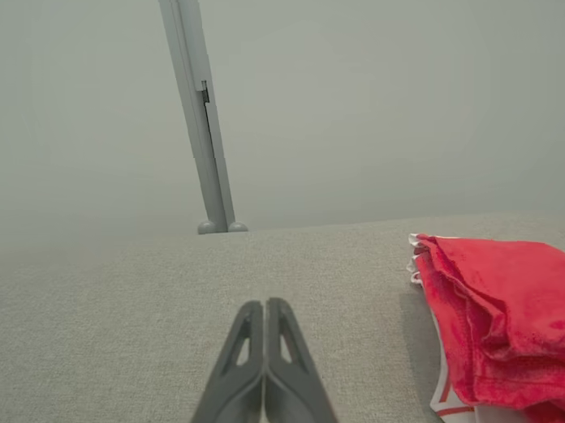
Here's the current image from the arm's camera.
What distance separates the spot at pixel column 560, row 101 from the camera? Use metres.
About 0.692 metres.

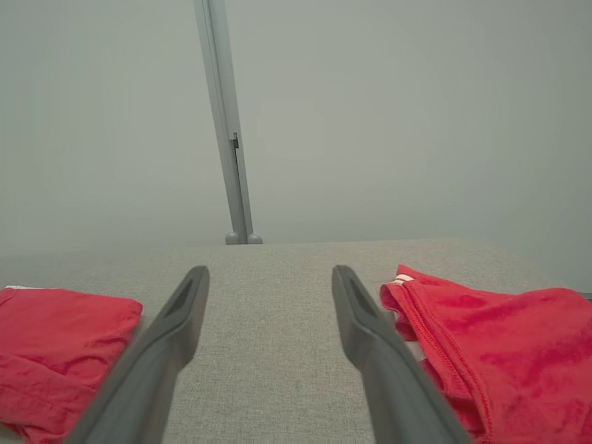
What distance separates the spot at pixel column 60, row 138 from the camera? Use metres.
About 0.732 metres.

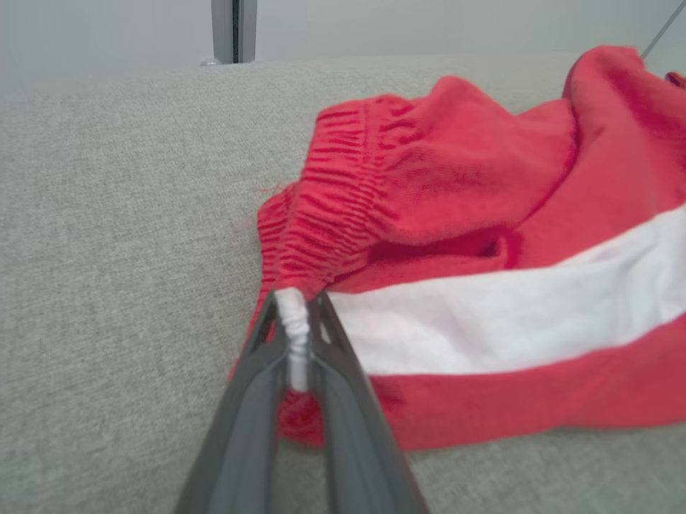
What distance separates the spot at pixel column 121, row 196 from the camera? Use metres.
About 0.138 metres.

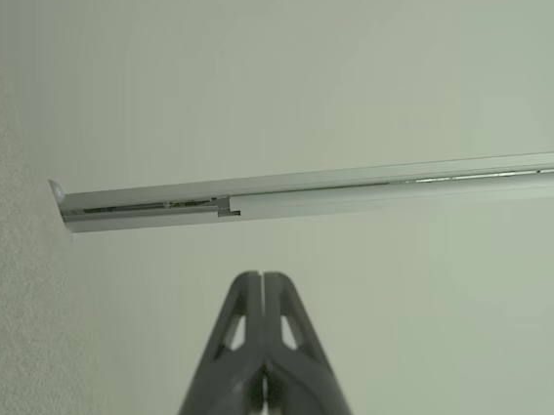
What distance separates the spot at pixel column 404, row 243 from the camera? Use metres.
About 0.789 metres.

